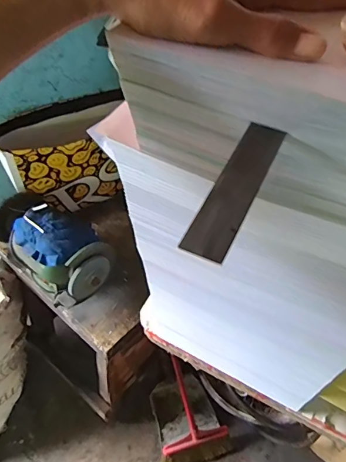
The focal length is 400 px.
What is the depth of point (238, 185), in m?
0.208
